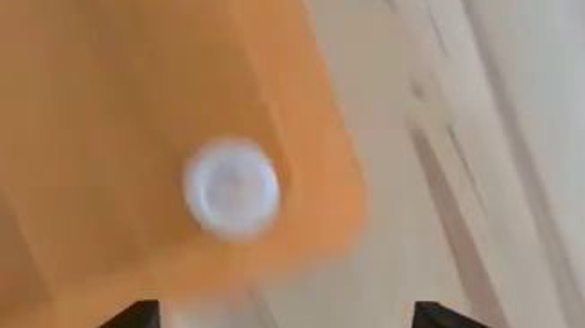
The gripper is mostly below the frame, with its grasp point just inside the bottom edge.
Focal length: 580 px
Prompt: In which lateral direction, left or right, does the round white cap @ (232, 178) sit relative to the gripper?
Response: left

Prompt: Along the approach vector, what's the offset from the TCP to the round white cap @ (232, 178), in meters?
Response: 0.096

